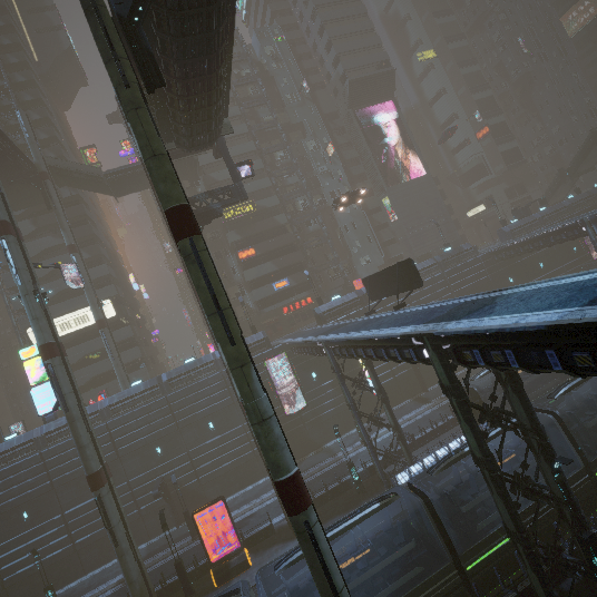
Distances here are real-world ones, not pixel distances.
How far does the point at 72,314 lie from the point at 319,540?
4535cm

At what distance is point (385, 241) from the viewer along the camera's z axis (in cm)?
6127

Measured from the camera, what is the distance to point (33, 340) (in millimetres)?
43778

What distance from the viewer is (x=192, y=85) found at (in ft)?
60.7

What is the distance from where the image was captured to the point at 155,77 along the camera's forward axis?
1233 cm

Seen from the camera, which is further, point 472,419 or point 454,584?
point 454,584

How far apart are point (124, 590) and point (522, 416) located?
31.6 metres

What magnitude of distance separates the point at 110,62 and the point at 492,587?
84.9ft

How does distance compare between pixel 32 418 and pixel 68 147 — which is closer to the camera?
pixel 68 147

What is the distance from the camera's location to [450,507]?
17.8 m

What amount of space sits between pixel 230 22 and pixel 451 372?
797 inches

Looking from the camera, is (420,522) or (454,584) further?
(420,522)

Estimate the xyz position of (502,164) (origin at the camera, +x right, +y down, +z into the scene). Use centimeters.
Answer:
(4120, -2721, 7262)

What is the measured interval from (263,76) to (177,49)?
4875 centimetres

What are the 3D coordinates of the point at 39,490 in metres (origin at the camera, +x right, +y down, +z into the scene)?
(-23.96, 17.71, 32.72)

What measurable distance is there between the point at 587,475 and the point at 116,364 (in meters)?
39.2

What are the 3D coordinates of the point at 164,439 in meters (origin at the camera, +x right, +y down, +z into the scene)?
(-13.59, 14.18, 35.98)

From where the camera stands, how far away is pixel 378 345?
19666mm

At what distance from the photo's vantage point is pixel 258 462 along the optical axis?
125ft

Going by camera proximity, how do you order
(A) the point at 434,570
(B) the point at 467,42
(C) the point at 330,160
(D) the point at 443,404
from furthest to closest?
1. (B) the point at 467,42
2. (C) the point at 330,160
3. (D) the point at 443,404
4. (A) the point at 434,570

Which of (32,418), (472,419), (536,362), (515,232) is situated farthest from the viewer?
(32,418)

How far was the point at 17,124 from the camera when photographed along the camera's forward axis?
46.9 meters

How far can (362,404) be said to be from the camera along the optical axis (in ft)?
136
